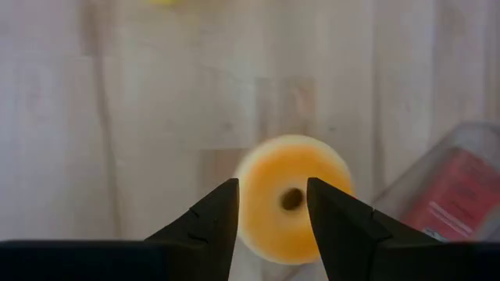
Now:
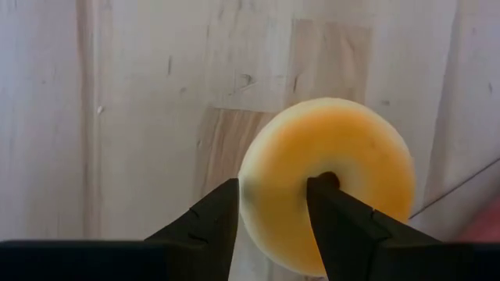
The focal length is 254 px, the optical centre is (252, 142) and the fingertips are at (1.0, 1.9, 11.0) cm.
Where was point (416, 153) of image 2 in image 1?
[357, 166]
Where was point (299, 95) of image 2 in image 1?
[267, 133]
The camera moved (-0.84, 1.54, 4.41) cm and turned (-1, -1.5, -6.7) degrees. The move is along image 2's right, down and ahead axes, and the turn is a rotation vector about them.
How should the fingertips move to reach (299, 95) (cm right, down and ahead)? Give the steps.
Same point in image 1: (267, 133)
Lens distortion: small
Without the rotation = (267, 133) rotated by (1, 1.5, 6.7) degrees = (275, 131)
Shift in y = 131 - 95 = 36 px
Pixels from centre = 131 - 142 = -11 px
Depth = (focal length * move down - pixels from centre * move ahead) / shift = (254 * 1.54 - (-11) * 4.41) / 36 = (391.16 - (-48.51)) / 36 = 439.67 / 36 = 12.2 cm
Right of the camera = (x - centre x) * depth / focal length = (299 - 252) * 12.2 / 254 = 2.3 cm
Down from the camera = (y - centre y) * depth / focal length = (95 - 142) * 12.2 / 254 = -2.3 cm
From the fingertips = (right, down, depth) - fingertips = (2.3, -2.3, 12.2) - (1.0, 1.9, 11.0) = (1.3, -4.2, 1.2) cm
Would closing now pinch that exact spot? no
